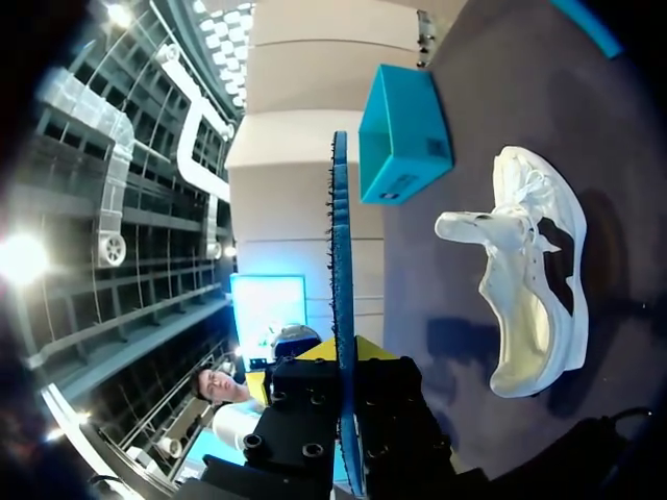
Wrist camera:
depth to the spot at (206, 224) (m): 5.99
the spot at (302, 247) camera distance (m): 1.99
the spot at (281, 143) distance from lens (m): 1.63
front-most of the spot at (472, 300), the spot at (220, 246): spot at (472, 300)
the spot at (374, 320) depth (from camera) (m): 2.08
